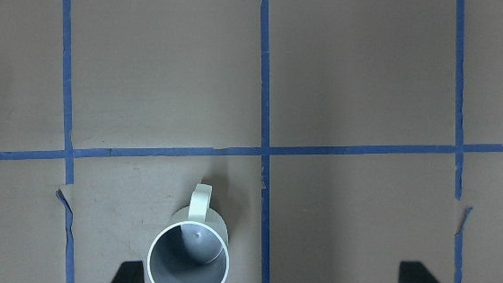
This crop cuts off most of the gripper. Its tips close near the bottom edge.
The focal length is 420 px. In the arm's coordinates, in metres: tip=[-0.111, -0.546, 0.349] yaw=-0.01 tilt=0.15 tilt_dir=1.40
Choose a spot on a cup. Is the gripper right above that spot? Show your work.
Cup: pixel (189, 255)
Where the gripper would land: (242, 177)
Error right in the picture ≈ -0.067 m
Error up in the picture ≈ -0.094 m
Picture right, in the arm's axes = (cos(yaw), sin(yaw)) = (cos(-0.01), sin(-0.01)) = (1.000, -0.010)
Picture up, in the arm's axes = (-sin(yaw), cos(yaw)) = (0.010, 1.000)
Move = error right × picture right + error up × picture up = -0.067 × (1.000, -0.010) + (-0.094) × (0.010, 1.000) = (-0.068, -0.093) m
Goal = tip + move = (-0.111, -0.546) + (-0.068, -0.093) = (-0.179, -0.639) m
Distance to move = √((-0.068)² + (-0.093)²) = 0.115 m
Lined up (within 0.02 m)? 0.115 ≥ 0.02, so no
